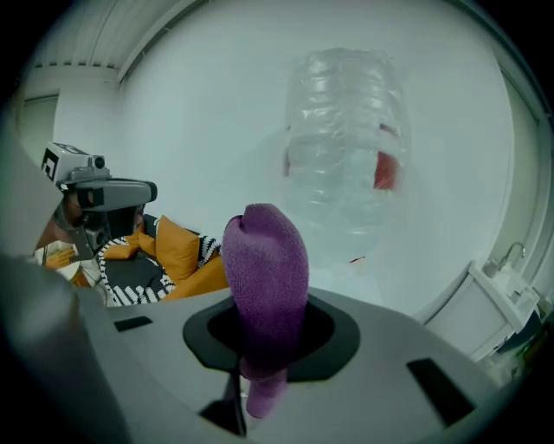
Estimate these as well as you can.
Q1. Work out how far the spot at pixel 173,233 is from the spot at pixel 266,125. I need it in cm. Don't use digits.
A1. Eighty-four centimetres.

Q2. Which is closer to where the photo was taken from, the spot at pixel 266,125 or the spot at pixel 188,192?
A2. The spot at pixel 266,125.

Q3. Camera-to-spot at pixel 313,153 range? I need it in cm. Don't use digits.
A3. Twenty-one centimetres.

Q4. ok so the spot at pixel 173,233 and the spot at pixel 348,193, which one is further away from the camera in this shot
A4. The spot at pixel 173,233.

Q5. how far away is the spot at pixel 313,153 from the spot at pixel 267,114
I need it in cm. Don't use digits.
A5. Forty-five centimetres.

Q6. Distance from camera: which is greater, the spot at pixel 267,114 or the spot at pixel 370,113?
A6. The spot at pixel 267,114.

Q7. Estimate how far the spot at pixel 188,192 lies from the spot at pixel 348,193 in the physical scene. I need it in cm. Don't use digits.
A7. Ninety-three centimetres.

